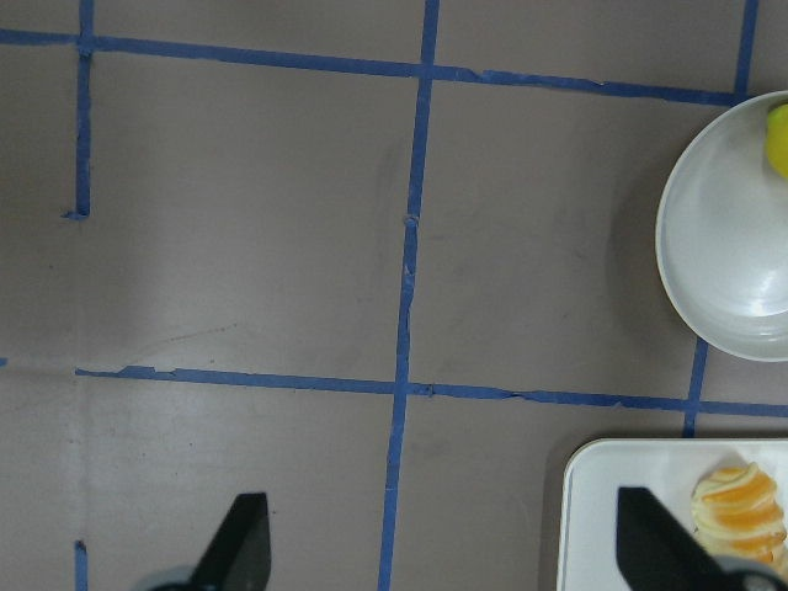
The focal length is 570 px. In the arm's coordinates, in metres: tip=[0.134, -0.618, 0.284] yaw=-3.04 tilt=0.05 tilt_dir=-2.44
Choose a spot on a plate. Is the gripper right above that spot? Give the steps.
Plate: at (723, 206)
Spot straight below the gripper: (397, 340)
Error right in the image ≈ 0.252 m
Error up in the image ≈ 0.098 m
Image right, in the arm's axes = (cos(yaw), sin(yaw)) = (cos(-3.04), sin(-3.04)) = (-0.995, -0.101)
Image up, in the arm's axes = (-sin(yaw), cos(yaw)) = (0.101, -0.995)
Move = error right × image right + error up × image up = 0.252 × (-0.995, -0.101) + 0.098 × (0.101, -0.995) = (-0.241, -0.123) m
Target = tip + move = (0.134, -0.618) + (-0.241, -0.123) = (-0.107, -0.741) m
Length of the move = √((-0.241)² + (-0.123)²) = 0.271 m
Lined up (within 0.02 m)? 0.271 ≥ 0.02, so no
